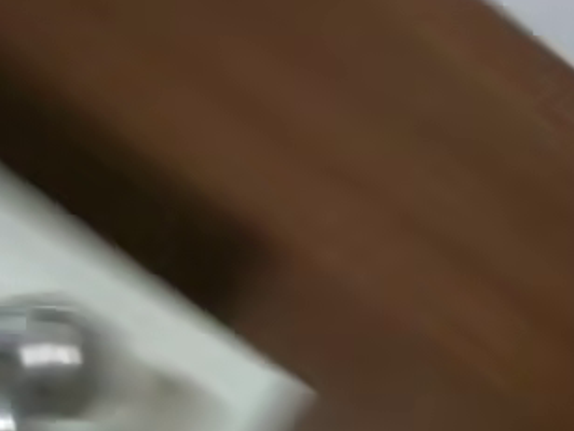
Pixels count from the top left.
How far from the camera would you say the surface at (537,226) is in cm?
It's roughly 28.6 cm from the lens.
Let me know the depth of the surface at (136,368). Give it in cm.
Approximately 25.2 cm.
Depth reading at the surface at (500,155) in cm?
The surface at (500,155) sits about 28.6 cm away.
